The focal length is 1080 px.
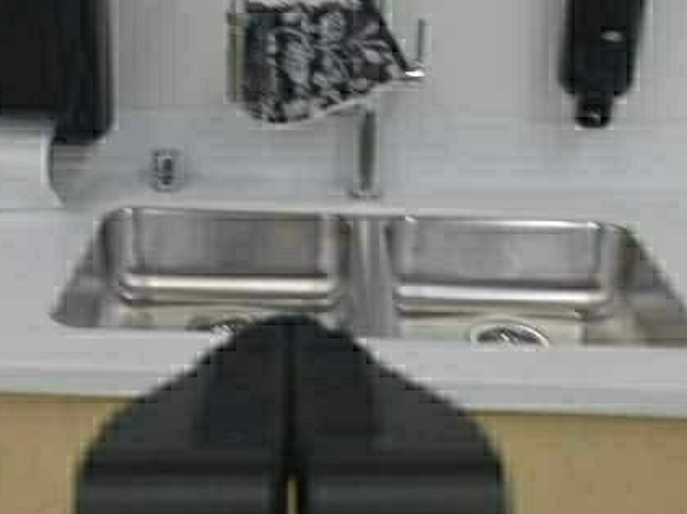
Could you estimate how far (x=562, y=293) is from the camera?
1.48 m

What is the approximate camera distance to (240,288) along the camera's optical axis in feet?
4.86

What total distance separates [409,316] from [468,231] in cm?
13.9

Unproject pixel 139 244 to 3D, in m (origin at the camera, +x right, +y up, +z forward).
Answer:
(-0.279, 0.017, 1.468)

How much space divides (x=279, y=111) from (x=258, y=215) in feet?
0.55

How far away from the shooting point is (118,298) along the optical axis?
1451 millimetres

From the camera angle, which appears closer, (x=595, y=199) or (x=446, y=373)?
(x=446, y=373)

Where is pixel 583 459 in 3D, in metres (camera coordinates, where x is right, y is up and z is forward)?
(0.248, -0.210, 1.115)

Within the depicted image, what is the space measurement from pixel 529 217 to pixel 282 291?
351 mm

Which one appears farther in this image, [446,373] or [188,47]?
[188,47]

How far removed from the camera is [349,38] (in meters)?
1.38

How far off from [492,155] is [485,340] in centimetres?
28.3

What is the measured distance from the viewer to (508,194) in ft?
5.04

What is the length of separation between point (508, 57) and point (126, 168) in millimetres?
557

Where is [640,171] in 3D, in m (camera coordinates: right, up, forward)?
(0.420, 0.121, 1.549)

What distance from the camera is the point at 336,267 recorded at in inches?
58.08

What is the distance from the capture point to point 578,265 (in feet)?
4.85

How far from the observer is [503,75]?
1.50 m

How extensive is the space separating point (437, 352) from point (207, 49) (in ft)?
1.99

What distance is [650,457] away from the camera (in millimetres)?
1112
